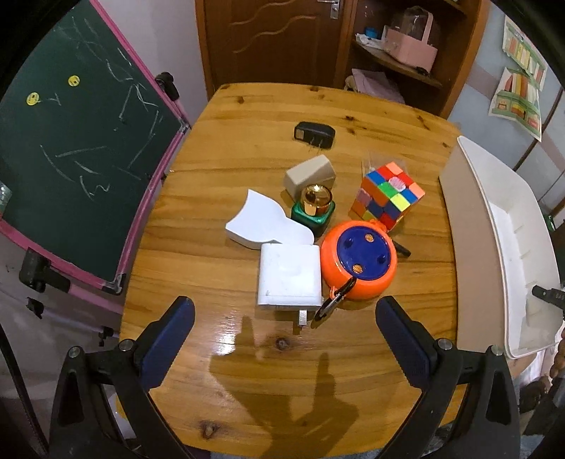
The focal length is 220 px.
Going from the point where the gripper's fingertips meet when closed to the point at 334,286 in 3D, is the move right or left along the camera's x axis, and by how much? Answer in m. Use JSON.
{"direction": "right", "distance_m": 0.046}

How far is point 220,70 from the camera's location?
1.09 metres

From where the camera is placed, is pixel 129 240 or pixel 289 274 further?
pixel 129 240

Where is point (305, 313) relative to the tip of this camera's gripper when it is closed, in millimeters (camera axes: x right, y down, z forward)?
(20, 30, 45)

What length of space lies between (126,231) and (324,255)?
40.5cm

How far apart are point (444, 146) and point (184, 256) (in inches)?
21.23

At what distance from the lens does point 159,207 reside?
250 mm

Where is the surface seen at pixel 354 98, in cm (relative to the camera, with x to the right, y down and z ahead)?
(16.8, -32.4, 41.7)

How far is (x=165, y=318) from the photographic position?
0.264 ft

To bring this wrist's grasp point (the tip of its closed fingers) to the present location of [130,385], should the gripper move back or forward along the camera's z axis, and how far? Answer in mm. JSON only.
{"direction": "back", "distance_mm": 88}

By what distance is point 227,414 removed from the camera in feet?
0.48

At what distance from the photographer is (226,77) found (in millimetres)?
1146

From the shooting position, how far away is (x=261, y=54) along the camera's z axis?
1.00 m

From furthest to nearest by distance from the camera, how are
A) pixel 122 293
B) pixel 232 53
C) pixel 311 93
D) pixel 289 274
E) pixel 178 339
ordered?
1. pixel 232 53
2. pixel 311 93
3. pixel 122 293
4. pixel 289 274
5. pixel 178 339

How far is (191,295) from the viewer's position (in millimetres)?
200

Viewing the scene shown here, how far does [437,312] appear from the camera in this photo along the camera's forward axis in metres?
0.19

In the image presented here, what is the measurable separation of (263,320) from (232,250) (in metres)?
0.08

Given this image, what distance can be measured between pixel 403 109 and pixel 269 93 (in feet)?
1.11

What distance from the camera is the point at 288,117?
353 millimetres

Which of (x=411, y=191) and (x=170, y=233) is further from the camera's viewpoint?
(x=170, y=233)

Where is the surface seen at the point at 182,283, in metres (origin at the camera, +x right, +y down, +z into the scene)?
(-0.105, 0.049, 0.205)

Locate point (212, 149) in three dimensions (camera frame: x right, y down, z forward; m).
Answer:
(-0.110, -0.134, 0.304)

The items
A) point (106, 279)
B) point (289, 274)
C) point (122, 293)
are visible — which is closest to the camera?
point (289, 274)

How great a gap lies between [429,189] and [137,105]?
0.64 metres

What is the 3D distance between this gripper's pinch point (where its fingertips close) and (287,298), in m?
0.05

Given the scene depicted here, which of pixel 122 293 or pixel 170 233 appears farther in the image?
pixel 122 293

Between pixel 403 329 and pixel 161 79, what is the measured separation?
2.264 ft
